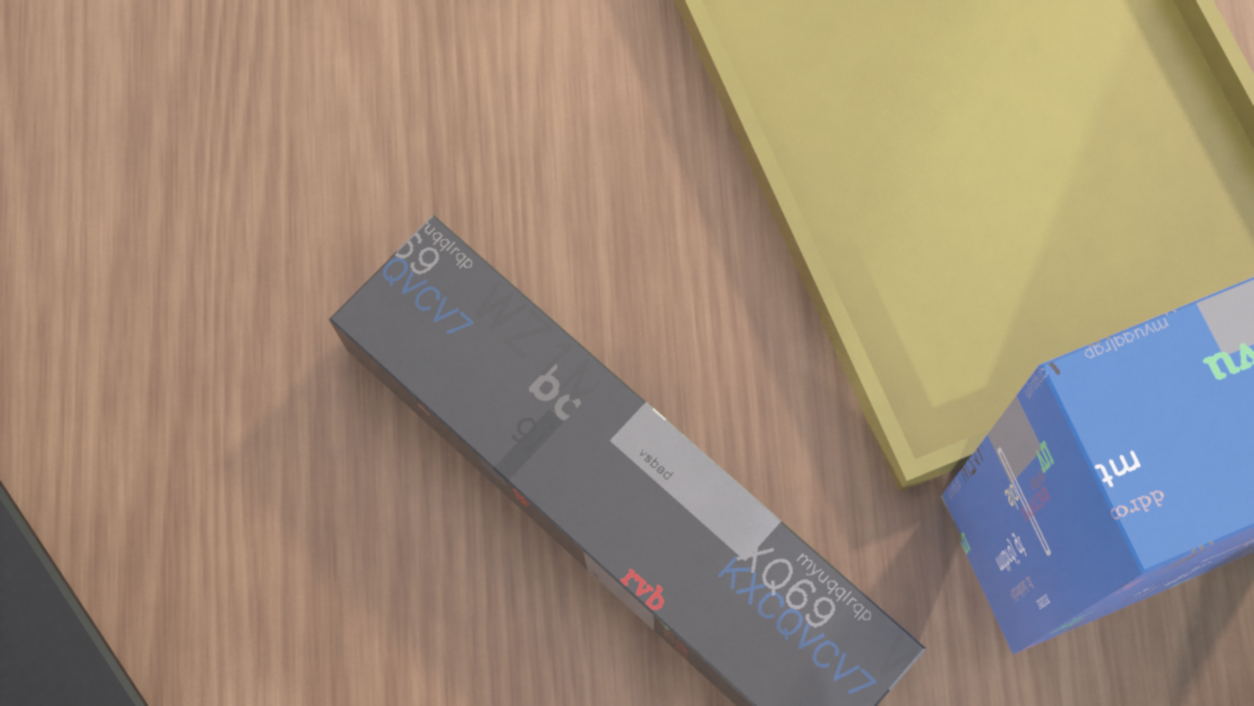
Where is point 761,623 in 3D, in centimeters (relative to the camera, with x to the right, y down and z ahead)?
(4.0, 8.1, 55.3)

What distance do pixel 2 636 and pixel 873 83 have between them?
34.2 cm

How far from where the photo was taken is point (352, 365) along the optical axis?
61.6 cm

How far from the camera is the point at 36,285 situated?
62.6cm

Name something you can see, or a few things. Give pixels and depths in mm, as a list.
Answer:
- box (618, 483): 565 mm

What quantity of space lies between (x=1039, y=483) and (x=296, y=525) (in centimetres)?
24.8

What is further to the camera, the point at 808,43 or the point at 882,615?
the point at 808,43

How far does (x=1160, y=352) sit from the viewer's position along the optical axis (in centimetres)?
44.2

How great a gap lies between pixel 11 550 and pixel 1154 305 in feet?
1.255

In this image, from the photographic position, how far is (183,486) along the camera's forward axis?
0.606 metres

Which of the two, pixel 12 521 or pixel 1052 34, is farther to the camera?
pixel 1052 34

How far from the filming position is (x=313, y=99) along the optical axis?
25.32 inches

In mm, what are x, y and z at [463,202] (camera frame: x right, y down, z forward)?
(-56, -52, 632)

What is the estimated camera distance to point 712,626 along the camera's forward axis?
0.553 metres

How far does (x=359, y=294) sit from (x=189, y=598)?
0.374ft

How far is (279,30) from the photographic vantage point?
651 millimetres

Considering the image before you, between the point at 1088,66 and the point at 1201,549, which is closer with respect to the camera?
the point at 1201,549

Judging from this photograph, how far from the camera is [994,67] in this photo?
0.639m
